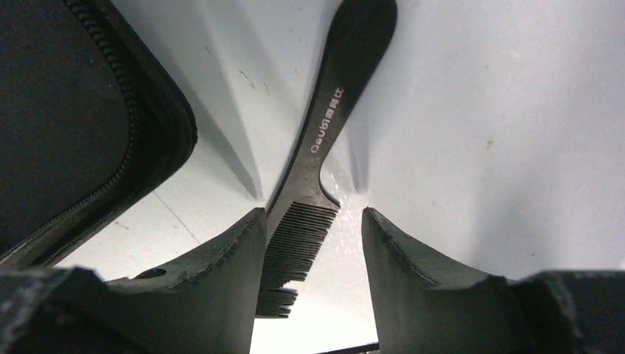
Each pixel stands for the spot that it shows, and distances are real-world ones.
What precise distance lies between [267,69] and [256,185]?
5.6 centimetres

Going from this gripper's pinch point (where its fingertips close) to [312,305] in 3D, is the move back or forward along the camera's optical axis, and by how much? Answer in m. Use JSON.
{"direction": "forward", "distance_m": 0.068}

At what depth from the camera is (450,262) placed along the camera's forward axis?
84mm

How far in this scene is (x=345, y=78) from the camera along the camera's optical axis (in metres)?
0.12

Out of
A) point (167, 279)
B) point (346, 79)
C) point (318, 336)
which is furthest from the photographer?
point (318, 336)

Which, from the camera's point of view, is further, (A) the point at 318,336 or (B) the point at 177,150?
(A) the point at 318,336

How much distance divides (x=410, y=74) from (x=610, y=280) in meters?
0.10

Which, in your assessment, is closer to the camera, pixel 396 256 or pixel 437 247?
pixel 396 256

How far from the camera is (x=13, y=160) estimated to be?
4.56 inches

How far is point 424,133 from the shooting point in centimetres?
13.5

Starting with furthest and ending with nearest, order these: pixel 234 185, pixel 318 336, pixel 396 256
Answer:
pixel 318 336 → pixel 234 185 → pixel 396 256

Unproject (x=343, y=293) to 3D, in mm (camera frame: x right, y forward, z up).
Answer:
(19, 209, -76)

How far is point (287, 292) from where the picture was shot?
8.09 inches

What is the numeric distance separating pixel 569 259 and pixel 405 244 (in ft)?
0.54

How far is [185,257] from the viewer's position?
87 mm

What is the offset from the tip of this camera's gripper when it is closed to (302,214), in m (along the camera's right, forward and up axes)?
(-0.006, 0.013, -0.002)

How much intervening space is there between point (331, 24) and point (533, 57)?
0.08 meters

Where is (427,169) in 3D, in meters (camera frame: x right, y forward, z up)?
(0.053, 0.148, 0.004)

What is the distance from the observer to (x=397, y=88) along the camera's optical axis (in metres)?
0.12

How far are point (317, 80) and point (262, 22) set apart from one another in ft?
0.09

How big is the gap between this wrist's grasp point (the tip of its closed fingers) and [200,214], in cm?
5.9

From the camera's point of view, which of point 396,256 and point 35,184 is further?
point 35,184

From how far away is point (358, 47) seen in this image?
0.11 metres

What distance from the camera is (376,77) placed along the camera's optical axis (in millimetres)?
120

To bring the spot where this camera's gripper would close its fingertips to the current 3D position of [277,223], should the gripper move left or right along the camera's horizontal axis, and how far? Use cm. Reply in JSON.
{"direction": "left", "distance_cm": 1.9}

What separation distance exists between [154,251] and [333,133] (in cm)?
12.2

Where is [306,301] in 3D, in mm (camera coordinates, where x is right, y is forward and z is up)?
(-6, 213, -83)
